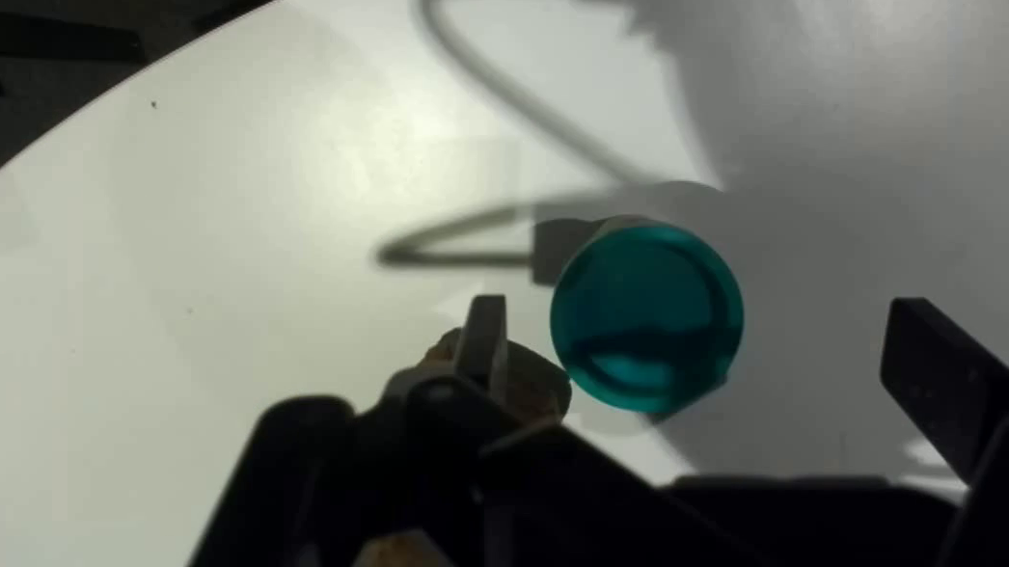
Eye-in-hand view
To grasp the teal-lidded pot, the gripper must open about 5.0 cm.
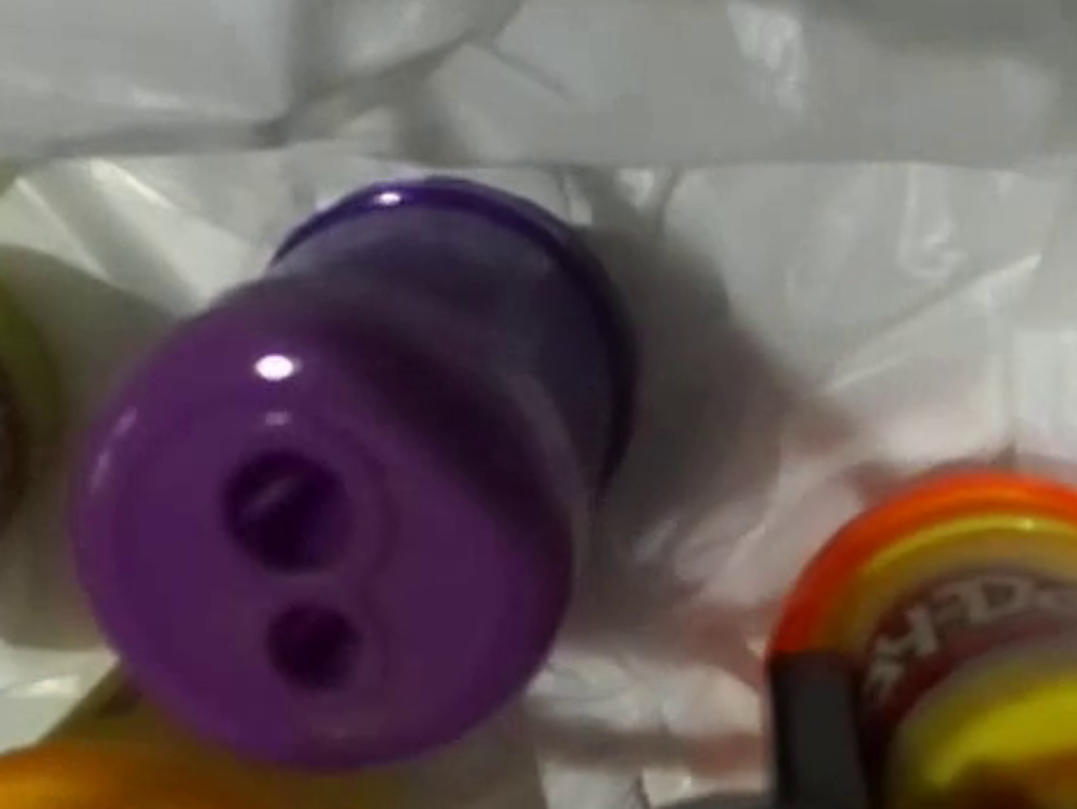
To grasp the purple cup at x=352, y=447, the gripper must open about 4.2 cm.
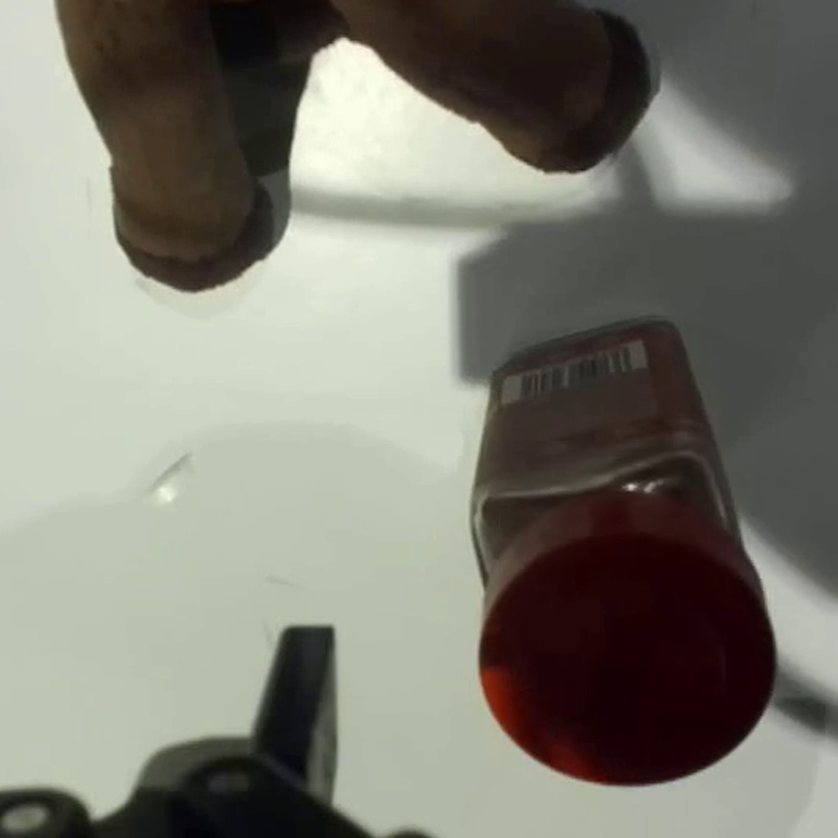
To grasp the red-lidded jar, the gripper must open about 3.7 cm.
